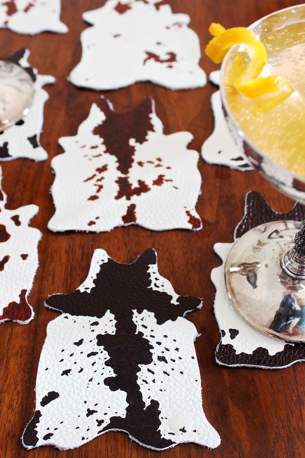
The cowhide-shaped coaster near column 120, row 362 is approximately ten centimetres in width.
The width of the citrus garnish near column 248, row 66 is two centimetres.
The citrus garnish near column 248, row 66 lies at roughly thirty-five centimetres from the camera.
